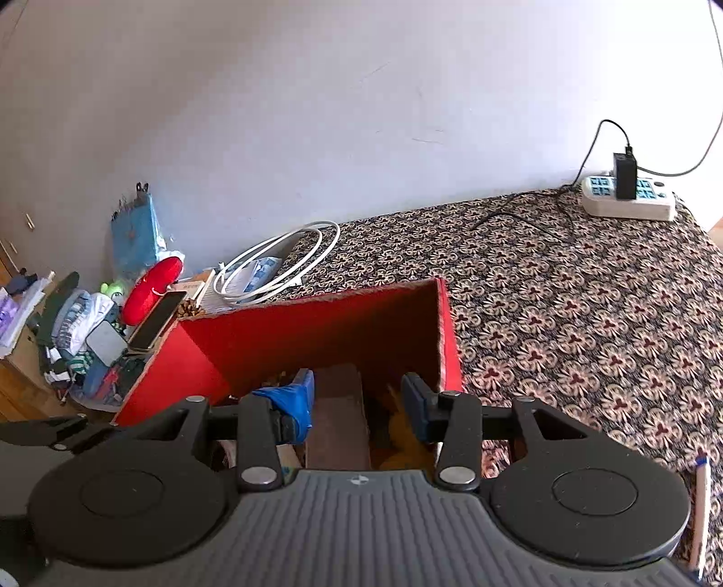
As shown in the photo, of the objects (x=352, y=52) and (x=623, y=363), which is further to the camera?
(x=352, y=52)

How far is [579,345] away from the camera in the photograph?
0.960 feet

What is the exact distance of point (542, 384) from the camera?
28.0 centimetres

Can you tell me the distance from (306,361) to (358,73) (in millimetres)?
484

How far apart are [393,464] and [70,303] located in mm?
792

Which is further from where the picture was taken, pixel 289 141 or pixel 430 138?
pixel 289 141

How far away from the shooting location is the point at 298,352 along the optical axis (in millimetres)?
333

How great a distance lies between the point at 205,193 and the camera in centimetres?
71.8

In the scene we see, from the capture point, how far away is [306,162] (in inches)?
24.80

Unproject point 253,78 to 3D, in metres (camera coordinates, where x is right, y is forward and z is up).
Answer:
(-0.208, 0.534, 0.416)

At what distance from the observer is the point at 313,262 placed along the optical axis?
55.1 cm

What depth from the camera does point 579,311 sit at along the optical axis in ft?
1.061

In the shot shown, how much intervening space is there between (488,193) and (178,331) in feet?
1.808

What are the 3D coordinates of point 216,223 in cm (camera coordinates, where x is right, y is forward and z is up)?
(-35.4, 76.5, 17.3)

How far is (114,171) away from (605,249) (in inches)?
44.51

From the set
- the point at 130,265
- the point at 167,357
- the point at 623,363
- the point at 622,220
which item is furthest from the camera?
the point at 130,265

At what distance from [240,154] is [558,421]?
72.8cm

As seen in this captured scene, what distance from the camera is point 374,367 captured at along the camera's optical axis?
32.7 cm

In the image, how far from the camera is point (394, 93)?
1.676ft

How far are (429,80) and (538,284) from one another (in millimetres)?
377

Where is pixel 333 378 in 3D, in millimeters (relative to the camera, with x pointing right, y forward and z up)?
(-27, 321, -82)

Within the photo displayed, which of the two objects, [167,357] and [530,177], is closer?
[167,357]

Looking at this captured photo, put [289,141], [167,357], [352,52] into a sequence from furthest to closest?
1. [289,141]
2. [352,52]
3. [167,357]
